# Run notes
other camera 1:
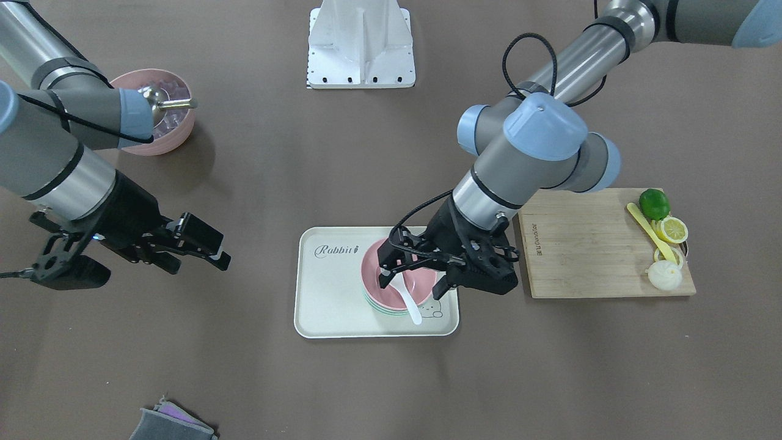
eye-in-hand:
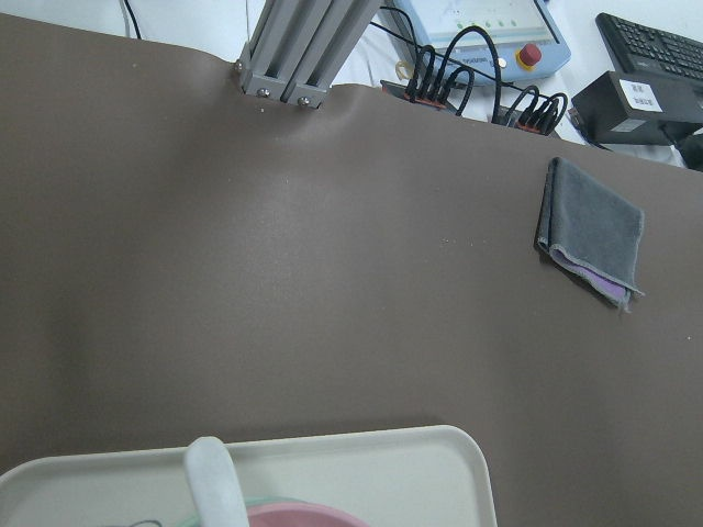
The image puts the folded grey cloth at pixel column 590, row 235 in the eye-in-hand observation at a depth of 51 cm.
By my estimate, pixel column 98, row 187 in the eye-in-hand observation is 32 cm from the camera.
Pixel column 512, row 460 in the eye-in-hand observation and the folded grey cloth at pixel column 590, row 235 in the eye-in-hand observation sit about 25 cm from each other.
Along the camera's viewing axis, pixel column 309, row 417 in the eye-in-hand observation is 33 cm out.
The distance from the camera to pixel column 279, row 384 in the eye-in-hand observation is 33 cm.
